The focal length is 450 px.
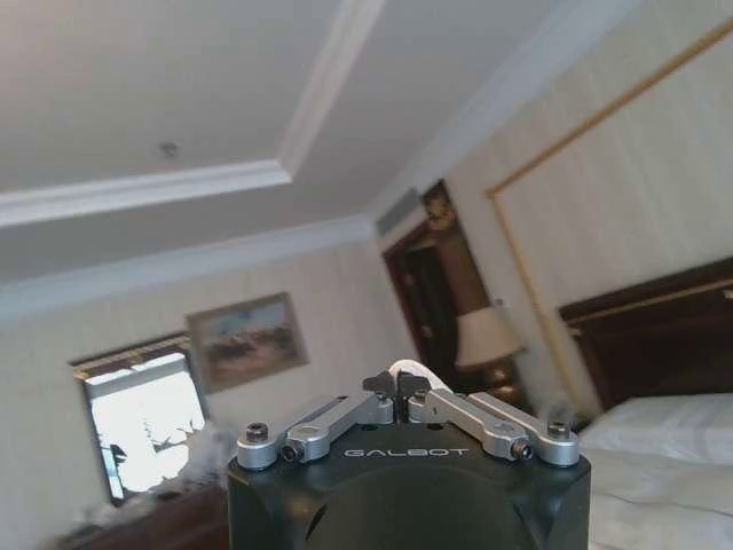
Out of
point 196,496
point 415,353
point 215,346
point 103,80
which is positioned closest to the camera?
point 103,80

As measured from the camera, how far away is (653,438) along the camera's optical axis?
175.1 cm

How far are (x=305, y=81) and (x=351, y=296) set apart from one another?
6.832ft

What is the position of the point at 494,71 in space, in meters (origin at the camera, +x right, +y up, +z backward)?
(0.682, 1.146, -2.456)

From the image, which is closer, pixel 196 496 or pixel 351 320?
pixel 196 496

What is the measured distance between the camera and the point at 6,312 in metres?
2.933

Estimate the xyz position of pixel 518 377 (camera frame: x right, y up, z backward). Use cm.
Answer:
(97.7, -63.2, -295.9)

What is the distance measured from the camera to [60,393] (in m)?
2.929

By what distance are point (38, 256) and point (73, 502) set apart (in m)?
1.548

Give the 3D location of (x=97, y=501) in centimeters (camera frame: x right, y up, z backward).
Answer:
(-173.2, -140.3, -285.4)

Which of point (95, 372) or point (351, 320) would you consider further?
point (351, 320)

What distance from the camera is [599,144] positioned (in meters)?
2.116

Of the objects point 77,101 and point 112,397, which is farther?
point 112,397

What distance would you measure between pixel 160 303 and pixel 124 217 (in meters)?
0.914

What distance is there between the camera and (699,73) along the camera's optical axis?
5.619 ft

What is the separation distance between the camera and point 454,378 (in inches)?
153.48

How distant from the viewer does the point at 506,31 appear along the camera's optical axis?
2133mm

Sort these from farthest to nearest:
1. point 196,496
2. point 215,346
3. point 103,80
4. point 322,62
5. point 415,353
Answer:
1. point 415,353
2. point 215,346
3. point 196,496
4. point 322,62
5. point 103,80

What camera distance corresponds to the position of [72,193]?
2.340 m

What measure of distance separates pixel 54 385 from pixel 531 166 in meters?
3.267

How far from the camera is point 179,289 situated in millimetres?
3400

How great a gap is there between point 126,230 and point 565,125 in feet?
8.436

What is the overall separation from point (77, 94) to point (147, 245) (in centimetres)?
152.1
